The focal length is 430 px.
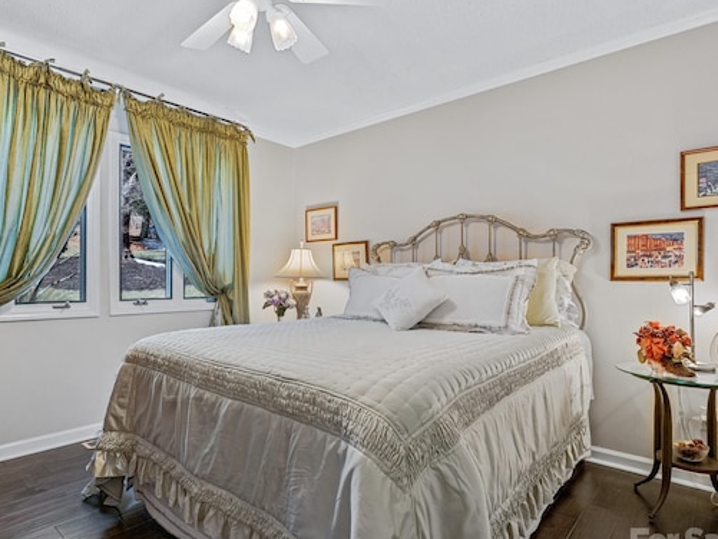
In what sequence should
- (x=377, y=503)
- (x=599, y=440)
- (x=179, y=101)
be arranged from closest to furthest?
(x=377, y=503) < (x=599, y=440) < (x=179, y=101)

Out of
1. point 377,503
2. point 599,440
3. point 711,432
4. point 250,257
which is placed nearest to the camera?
point 377,503

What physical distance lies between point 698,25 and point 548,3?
90 cm

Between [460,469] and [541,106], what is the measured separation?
8.97ft

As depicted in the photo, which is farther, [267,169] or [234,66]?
[267,169]

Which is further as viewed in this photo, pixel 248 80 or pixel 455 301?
pixel 248 80

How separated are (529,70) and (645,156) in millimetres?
988

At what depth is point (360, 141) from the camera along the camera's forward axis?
4.16 metres

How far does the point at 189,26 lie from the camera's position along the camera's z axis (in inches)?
98.5

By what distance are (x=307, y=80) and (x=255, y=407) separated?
265 cm

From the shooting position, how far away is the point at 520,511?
5.85ft

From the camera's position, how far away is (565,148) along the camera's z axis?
304 cm

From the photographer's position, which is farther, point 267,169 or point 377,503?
point 267,169

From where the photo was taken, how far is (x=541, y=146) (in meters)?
3.14

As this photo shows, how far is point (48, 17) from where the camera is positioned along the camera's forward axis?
92.1 inches

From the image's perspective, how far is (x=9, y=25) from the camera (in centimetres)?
237

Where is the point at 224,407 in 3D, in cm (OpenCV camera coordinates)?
(-51, 52, 157)

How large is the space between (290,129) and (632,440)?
3.78 metres

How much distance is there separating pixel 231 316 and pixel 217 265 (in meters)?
0.48

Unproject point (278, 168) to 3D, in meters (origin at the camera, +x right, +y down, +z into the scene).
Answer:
(-0.87, -1.09, 4.52)

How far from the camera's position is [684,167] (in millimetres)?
2633

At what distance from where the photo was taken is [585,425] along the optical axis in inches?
105

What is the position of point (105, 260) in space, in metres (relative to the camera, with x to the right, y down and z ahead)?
(-1.93, -0.07, 3.08)
